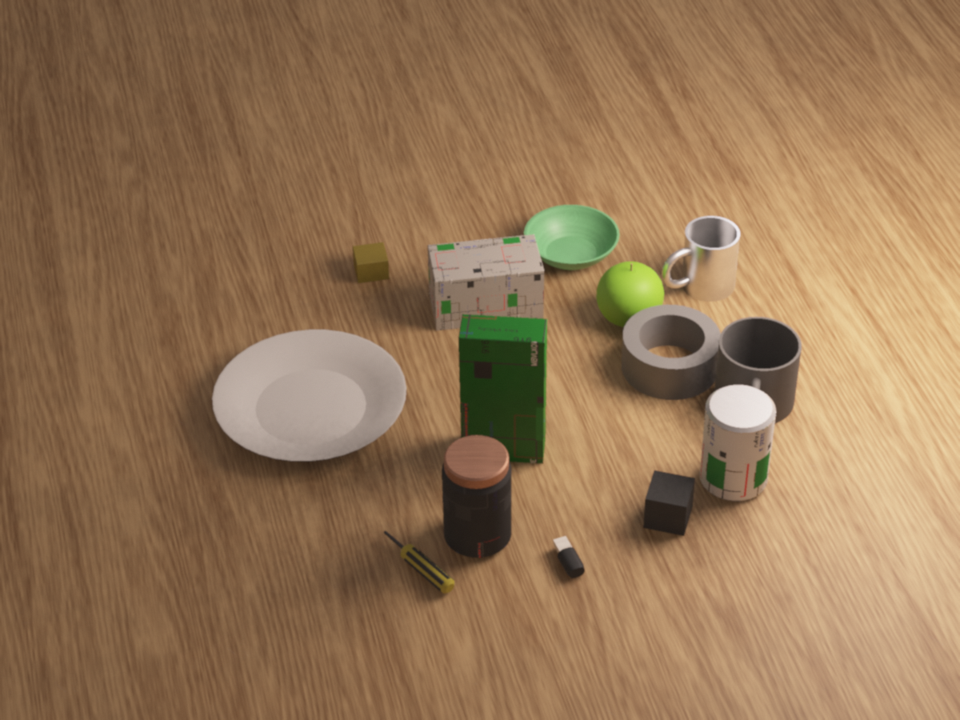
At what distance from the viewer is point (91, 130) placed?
2647 millimetres

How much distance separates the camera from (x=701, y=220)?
235.6cm

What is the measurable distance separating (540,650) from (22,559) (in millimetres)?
559

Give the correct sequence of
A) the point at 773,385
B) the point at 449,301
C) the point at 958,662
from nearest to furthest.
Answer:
the point at 958,662 < the point at 773,385 < the point at 449,301

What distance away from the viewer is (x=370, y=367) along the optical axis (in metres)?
2.261

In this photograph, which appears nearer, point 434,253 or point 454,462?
point 454,462

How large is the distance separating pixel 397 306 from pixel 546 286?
18.5 cm

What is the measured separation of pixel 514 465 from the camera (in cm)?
215.8

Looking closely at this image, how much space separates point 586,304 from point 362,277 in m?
0.278

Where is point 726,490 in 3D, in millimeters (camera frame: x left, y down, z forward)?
(-265, 140, 2099)

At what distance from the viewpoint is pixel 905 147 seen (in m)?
2.595

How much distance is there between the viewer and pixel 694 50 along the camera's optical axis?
9.113 ft

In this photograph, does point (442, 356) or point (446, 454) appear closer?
point (446, 454)

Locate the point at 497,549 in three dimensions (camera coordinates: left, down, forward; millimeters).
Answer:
(-18, 199, 2049)

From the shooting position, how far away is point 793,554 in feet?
6.737

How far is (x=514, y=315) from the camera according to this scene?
233.0 centimetres

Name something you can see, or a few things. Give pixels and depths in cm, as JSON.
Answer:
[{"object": "jar", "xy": [477, 496], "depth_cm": 198.6}, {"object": "block", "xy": [669, 502], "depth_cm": 205.1}]

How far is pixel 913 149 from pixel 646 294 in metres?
0.532
